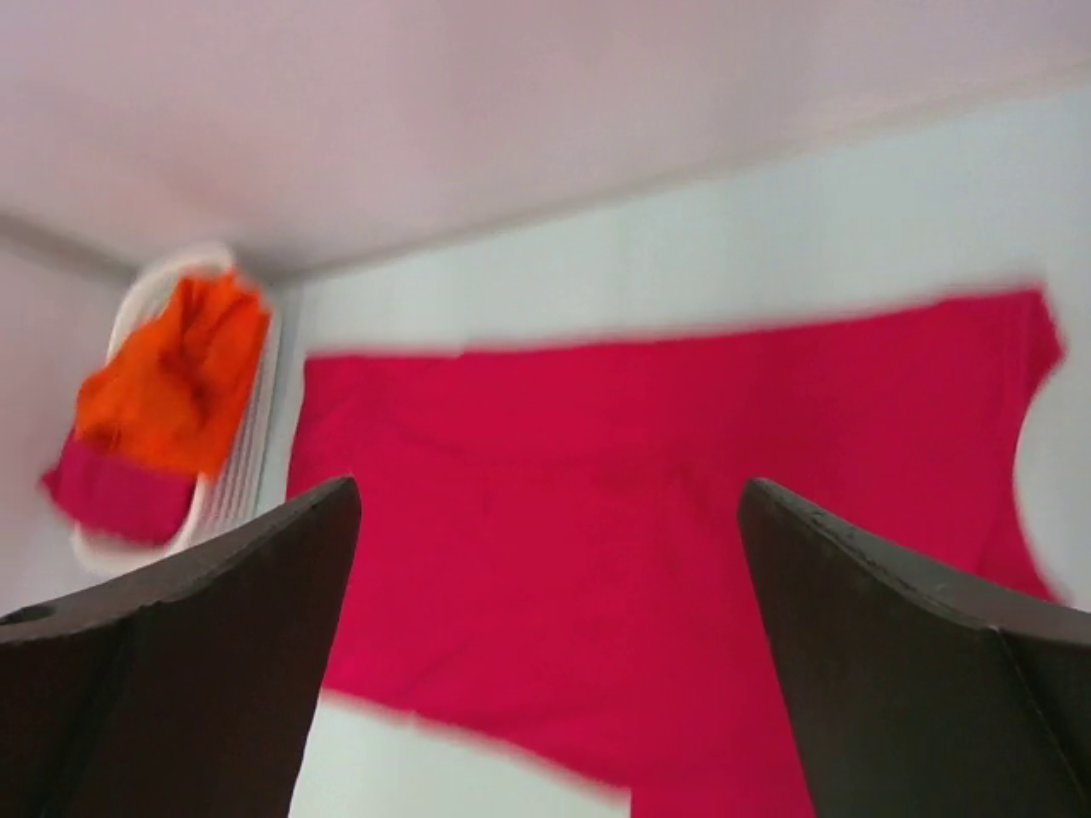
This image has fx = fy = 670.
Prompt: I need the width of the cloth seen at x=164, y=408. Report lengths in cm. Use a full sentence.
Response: The real-world width of the cloth seen at x=164, y=408 is close to 14.2 centimeters.

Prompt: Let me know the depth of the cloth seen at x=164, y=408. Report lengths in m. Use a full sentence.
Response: From the lens, the cloth seen at x=164, y=408 is about 0.649 meters away.

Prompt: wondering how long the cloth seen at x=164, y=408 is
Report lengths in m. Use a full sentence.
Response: Measured along its longest side, the cloth seen at x=164, y=408 is about 0.206 meters.

